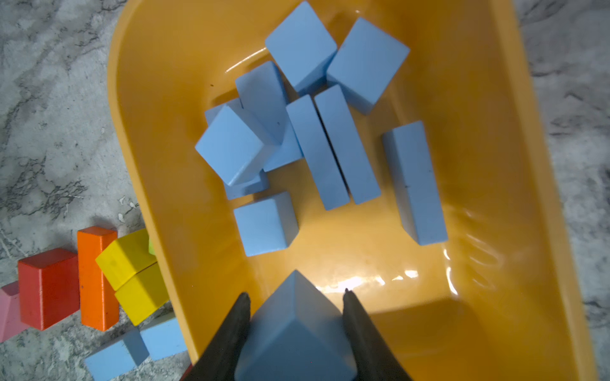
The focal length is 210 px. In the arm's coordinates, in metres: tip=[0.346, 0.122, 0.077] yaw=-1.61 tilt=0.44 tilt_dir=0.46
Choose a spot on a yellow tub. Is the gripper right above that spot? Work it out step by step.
Yellow tub: pixel (473, 307)
Where the gripper would land: (298, 306)
Offset right in the picture ≈ 0.100 m
Offset up in the picture ≈ -0.023 m
Picture right, in the arm's axes = (cos(yaw), sin(yaw)) = (cos(-1.61), sin(-1.61)) = (-0.039, -0.999)
Picture up, in the arm's axes = (-sin(yaw), cos(yaw)) = (0.999, -0.039)
Move = offset right · picture right + offset up · picture up = 0.100 · (-0.039, -0.999) + (-0.023) · (0.999, -0.039) = (-0.027, -0.099) m
Goal = tip + move = (0.346, 0.122) + (-0.027, -0.099) = (0.319, 0.023) m
Length of the move = √((-0.027)² + (-0.099)²) = 0.103 m
Lined up (within 0.02 m)? 0.103 ≥ 0.02, so no
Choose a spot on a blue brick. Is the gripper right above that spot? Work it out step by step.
Blue brick: pixel (301, 110)
Where the gripper would land: (298, 306)
Offset right in the picture ≈ -0.005 m
Offset up in the picture ≈ 0.087 m
Picture right, in the arm's axes = (cos(yaw), sin(yaw)) = (cos(-1.61), sin(-1.61)) = (-0.039, -0.999)
Picture up, in the arm's axes = (-sin(yaw), cos(yaw)) = (0.999, -0.039)
Move = offset right · picture right + offset up · picture up = -0.005 · (-0.039, -0.999) + 0.087 · (0.999, -0.039) = (0.087, 0.002) m
Goal = tip + move = (0.346, 0.122) + (0.087, 0.002) = (0.433, 0.124) m
Length of the move = √(0.087² + 0.002²) = 0.087 m
Lined up (within 0.02 m)? 0.087 ≥ 0.02, so no
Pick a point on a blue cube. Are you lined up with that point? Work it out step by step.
Blue cube: pixel (301, 45)
Where the gripper would land: (298, 306)
Offset right in the picture ≈ -0.006 m
Offset up in the picture ≈ 0.118 m
Picture right, in the arm's axes = (cos(yaw), sin(yaw)) = (cos(-1.61), sin(-1.61)) = (-0.039, -0.999)
Picture up, in the arm's axes = (-sin(yaw), cos(yaw)) = (0.999, -0.039)
Move = offset right · picture right + offset up · picture up = -0.006 · (-0.039, -0.999) + 0.118 · (0.999, -0.039) = (0.118, 0.001) m
Goal = tip + move = (0.346, 0.122) + (0.118, 0.001) = (0.464, 0.123) m
Length of the move = √(0.118² + 0.001²) = 0.118 m
Lined up (within 0.02 m)? 0.118 ≥ 0.02, so no
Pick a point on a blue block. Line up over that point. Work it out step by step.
Blue block: pixel (371, 54)
Where the gripper would land: (298, 306)
Offset right in the picture ≈ 0.031 m
Offset up in the picture ≈ 0.111 m
Picture right, in the arm's axes = (cos(yaw), sin(yaw)) = (cos(-1.61), sin(-1.61)) = (-0.039, -0.999)
Picture up, in the arm's axes = (-sin(yaw), cos(yaw)) = (0.999, -0.039)
Move = offset right · picture right + offset up · picture up = 0.031 · (-0.039, -0.999) + 0.111 · (0.999, -0.039) = (0.110, -0.035) m
Goal = tip + move = (0.346, 0.122) + (0.110, -0.035) = (0.456, 0.087) m
Length of the move = √(0.110² + (-0.035)²) = 0.115 m
Lined up already (within 0.02 m)? 0.115 ≥ 0.02, so no
